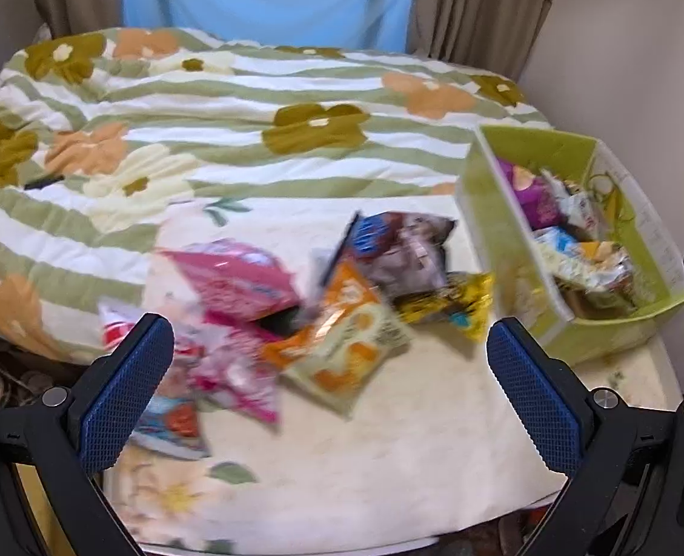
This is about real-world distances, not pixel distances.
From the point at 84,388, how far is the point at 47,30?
66.84 inches

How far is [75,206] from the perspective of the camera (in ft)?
2.155

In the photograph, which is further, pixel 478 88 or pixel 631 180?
pixel 478 88

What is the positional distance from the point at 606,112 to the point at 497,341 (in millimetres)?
1282

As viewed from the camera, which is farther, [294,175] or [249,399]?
[294,175]

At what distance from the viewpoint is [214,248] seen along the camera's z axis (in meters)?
0.324

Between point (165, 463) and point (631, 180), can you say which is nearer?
point (165, 463)

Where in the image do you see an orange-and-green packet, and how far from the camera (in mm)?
(352, 345), 324 mm

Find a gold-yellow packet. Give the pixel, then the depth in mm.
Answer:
[448,305], 370 mm

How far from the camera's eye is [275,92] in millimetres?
934

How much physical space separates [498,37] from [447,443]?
1.595 metres

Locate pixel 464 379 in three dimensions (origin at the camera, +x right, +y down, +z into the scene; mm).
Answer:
(132, 114, 381)

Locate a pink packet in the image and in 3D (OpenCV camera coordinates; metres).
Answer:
(235, 281), at (-0.093, 0.004, 0.320)

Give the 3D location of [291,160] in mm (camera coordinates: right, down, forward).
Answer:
(-113, -261, 801)

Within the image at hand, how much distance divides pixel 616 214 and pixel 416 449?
448 millimetres

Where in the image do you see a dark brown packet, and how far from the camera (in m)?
[408, 250], 0.348 m

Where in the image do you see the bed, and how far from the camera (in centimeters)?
[392,446], 33.4 centimeters

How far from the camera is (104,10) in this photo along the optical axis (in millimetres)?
940

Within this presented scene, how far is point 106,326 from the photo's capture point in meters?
0.278

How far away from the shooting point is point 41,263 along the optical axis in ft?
1.876

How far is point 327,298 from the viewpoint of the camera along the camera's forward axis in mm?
340

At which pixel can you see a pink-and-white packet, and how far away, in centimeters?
(235,379), 31.3 centimeters

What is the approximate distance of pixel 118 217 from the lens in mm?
673
